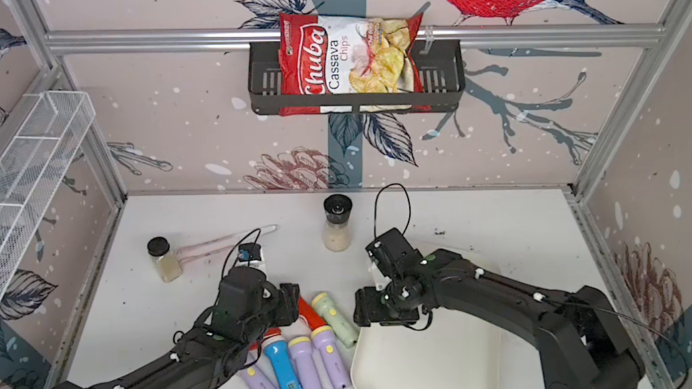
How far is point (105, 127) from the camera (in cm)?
112.4
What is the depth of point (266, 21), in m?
0.958
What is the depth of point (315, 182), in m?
1.263
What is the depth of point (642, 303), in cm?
104.8
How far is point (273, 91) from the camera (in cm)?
94.8
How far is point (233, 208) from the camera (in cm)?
123.9
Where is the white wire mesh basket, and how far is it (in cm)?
(19, 174), 83.6 cm
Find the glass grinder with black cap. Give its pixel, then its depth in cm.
(336, 207), 104.9 cm
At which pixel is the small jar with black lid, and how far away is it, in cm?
(168, 264), 101.9 cm
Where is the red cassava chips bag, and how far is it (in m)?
(319, 53), 0.886 m
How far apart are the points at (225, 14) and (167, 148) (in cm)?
38.0
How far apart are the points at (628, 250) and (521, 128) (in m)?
0.364
